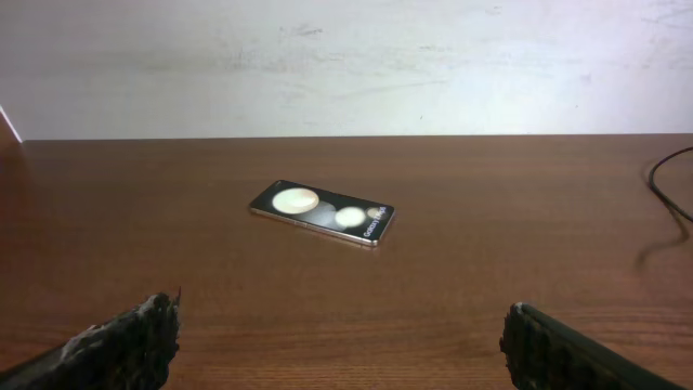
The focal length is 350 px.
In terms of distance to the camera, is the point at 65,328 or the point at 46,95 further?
the point at 46,95

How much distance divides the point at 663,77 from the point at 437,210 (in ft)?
1.61

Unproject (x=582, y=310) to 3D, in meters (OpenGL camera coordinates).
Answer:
(0.203, -0.099, -0.301)

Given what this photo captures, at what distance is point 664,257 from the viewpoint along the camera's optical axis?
35.5 cm

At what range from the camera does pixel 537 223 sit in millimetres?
407

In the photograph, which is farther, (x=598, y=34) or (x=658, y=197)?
(x=598, y=34)

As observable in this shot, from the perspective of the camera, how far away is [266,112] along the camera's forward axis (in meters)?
0.60

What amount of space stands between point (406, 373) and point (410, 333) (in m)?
0.04

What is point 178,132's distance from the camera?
621mm

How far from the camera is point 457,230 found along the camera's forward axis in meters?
0.40

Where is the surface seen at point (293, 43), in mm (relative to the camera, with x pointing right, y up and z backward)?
(-84, 238, -547)

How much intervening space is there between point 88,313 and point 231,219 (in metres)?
0.17

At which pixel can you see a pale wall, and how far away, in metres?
[347, 65], 0.565 metres

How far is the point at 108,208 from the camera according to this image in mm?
445

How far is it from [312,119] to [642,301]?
0.50 meters

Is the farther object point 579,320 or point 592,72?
point 592,72

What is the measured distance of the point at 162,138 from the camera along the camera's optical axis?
625 millimetres

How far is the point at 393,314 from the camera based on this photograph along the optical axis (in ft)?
0.99
